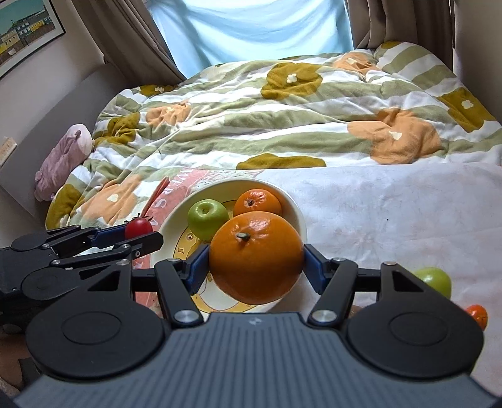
- A vertical line starts at the photo's centre and slides sideways. To cross the pink plush toy before reaching a side edge, which way should it slide, right or left?
1: right 2: left
- 2
- Leaving out the nearer of the green apple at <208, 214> and the pink plush toy to the camera, is the green apple the one left?
1: yes 2: no
- 2
- Towing the pink plush toy and the large round orange at <257, 251> away from the lens together, is the pink plush toy the trailing one?
1: no 2: yes
- 1
- After mirroring the image left-to-right, would the large round orange at <257, 251> sit to the left or right of the pink plush toy?
1: left 2: right
- 1
